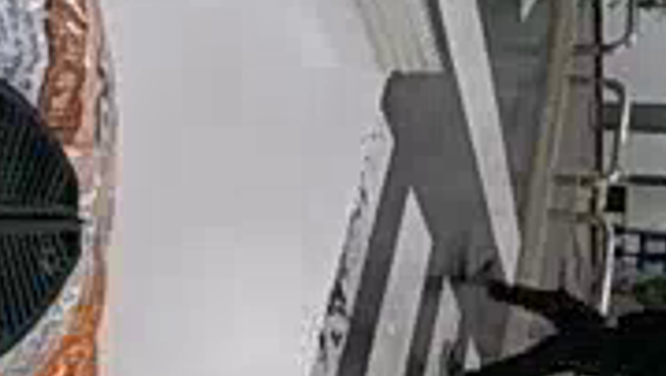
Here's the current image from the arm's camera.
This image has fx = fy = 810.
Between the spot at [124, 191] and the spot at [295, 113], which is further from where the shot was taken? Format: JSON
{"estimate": "spot at [295, 113]"}
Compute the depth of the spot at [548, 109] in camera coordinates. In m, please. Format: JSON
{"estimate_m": 7.24}
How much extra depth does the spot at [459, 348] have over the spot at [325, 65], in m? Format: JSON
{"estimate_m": 4.27}
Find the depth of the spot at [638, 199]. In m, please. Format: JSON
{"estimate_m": 14.21}
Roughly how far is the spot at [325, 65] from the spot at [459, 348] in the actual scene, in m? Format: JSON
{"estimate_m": 4.46}
